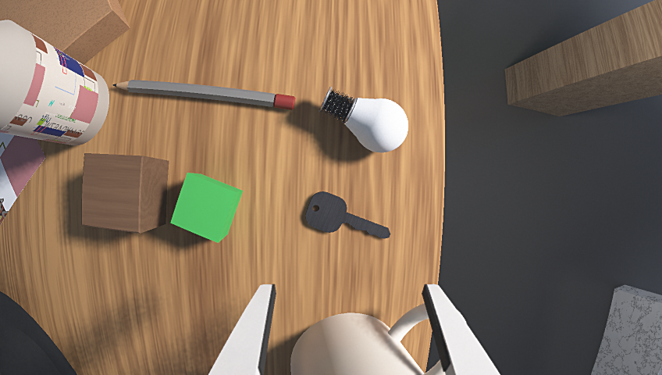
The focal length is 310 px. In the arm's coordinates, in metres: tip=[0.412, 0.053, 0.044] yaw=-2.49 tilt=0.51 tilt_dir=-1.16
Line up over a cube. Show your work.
Cube: pixel (206, 206)
Going straight down, the gripper lands at: (325, 249)
Error right in the picture ≈ -0.066 m
Error up in the picture ≈ 0.029 m
Picture right, in the arm's axes = (cos(yaw), sin(yaw)) = (cos(-2.49), sin(-2.49)) = (-0.795, -0.606)
Picture up, in the arm's axes = (-sin(yaw), cos(yaw)) = (0.606, -0.795)
Move = error right × picture right + error up × picture up = -0.066 × (-0.795, -0.606) + 0.029 × (0.606, -0.795) = (0.070, 0.017) m
Goal = tip + move = (0.412, 0.053) + (0.070, 0.017) = (0.482, 0.070) m
Distance to move = √(0.070² + 0.017²) = 0.072 m
Lined up already (within 0.02 m)? 0.072 ≥ 0.02, so no
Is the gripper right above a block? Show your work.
Block: pixel (124, 192)
Going straight down, the gripper lands at: (325, 249)
Error right in the picture ≈ -0.109 m
Error up in the picture ≈ 0.035 m
Picture right, in the arm's axes = (cos(yaw), sin(yaw)) = (cos(-2.49), sin(-2.49)) = (-0.795, -0.606)
Picture up, in the arm's axes = (-sin(yaw), cos(yaw)) = (0.606, -0.795)
Move = error right × picture right + error up × picture up = -0.109 × (-0.795, -0.606) + 0.035 × (0.606, -0.795) = (0.108, 0.038) m
Goal = tip + move = (0.412, 0.053) + (0.108, 0.038) = (0.520, 0.091) m
Distance to move = √(0.108² + 0.038²) = 0.114 m
Lined up (within 0.02 m)? 0.114 ≥ 0.02, so no
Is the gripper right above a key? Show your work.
Key: pixel (338, 216)
Going straight down, the gripper lands at: (325, 249)
Error right in the picture ≈ 0.008 m
Error up in the picture ≈ 0.022 m
Picture right, in the arm's axes = (cos(yaw), sin(yaw)) = (cos(-2.49), sin(-2.49)) = (-0.795, -0.606)
Picture up, in the arm's axes = (-sin(yaw), cos(yaw)) = (0.606, -0.795)
Move = error right × picture right + error up × picture up = 0.008 × (-0.795, -0.606) + 0.022 × (0.606, -0.795) = (0.007, -0.022) m
Goal = tip + move = (0.412, 0.053) + (0.007, -0.022) = (0.419, 0.031) m
Distance to move = √(0.007² + (-0.022)²) = 0.023 m
Lined up (within 0.02 m)? 0.023 ≥ 0.02, so no
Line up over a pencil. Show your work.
Pencil: pixel (209, 93)
Going straight down, the gripper lands at: (325, 249)
Error right in the picture ≈ -0.072 m
Error up in the picture ≈ 0.094 m
Picture right, in the arm's axes = (cos(yaw), sin(yaw)) = (cos(-2.49), sin(-2.49)) = (-0.795, -0.606)
Picture up, in the arm's axes = (-sin(yaw), cos(yaw)) = (0.606, -0.795)
Move = error right × picture right + error up × picture up = -0.072 × (-0.795, -0.606) + 0.094 × (0.606, -0.795) = (0.114, -0.031) m
Goal = tip + move = (0.412, 0.053) + (0.114, -0.031) = (0.526, 0.022) m
Distance to move = √(0.114² + (-0.031)²) = 0.118 m
Lined up already (within 0.02 m)? 0.118 ≥ 0.02, so no
